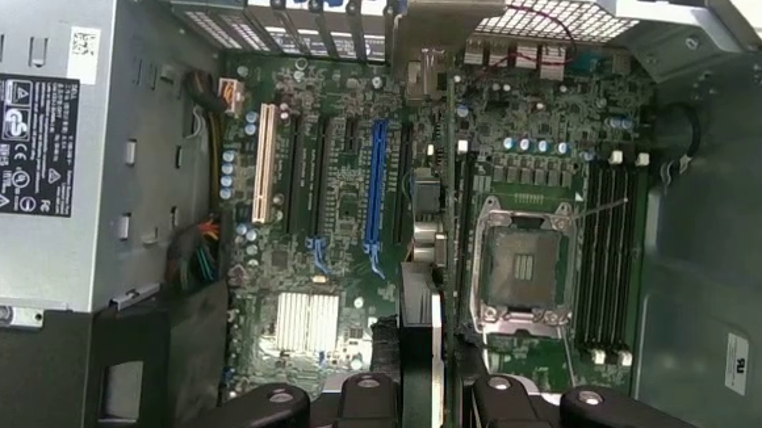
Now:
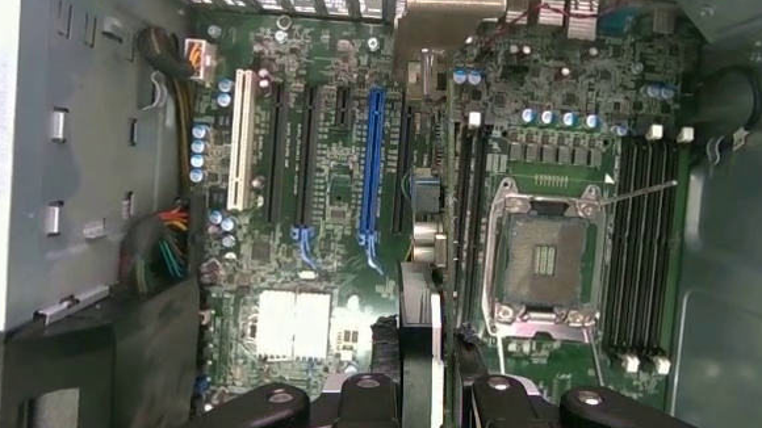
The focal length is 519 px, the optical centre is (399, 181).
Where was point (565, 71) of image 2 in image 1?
[540, 105]
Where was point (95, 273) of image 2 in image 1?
[149, 273]
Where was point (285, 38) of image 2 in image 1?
[302, 77]
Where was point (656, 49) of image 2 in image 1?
[617, 86]
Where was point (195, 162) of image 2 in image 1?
[224, 181]
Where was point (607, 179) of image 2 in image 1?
[577, 197]
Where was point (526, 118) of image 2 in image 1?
[507, 145]
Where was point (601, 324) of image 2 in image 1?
[573, 323]
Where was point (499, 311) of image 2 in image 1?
[485, 311]
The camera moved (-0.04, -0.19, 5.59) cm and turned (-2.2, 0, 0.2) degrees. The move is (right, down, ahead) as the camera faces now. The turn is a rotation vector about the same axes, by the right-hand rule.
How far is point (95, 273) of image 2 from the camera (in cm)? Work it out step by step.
Same point in image 1: (149, 273)
Lens distortion: small
Without the rotation = (149, 273) rotated by (2.2, 0, -0.2) degrees = (151, 253)
Parallax in x = 151 − 95 = 56 px
Pixels from centre = 151 − 399 = -248 px
Depth = (focal length × move right − pixels from centre × move ahead) ÷ parallax = (519 × (-0.04) − (-248) × 5.59) ÷ 56 = (-20.76 − (-1386.32)) ÷ 56 = 1365.56 ÷ 56 = 24.4 cm
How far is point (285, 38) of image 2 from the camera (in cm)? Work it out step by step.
Same point in image 1: (302, 77)
Lens distortion: small
Without the rotation = (302, 77) rotated by (2.2, 0, -0.2) degrees = (301, 56)
Parallax in y = 56 − 38 = 18 px
Pixels from centre = 56 − 181 = -125 px
Depth = (focal length × move down − pixels from centre × move ahead) ÷ parallax = (519 × (-0.19) − (-125) × 5.59) ÷ 18 = (-98.61 − (-698.75)) ÷ 18 = 600.14 ÷ 18 = 33.3 cm
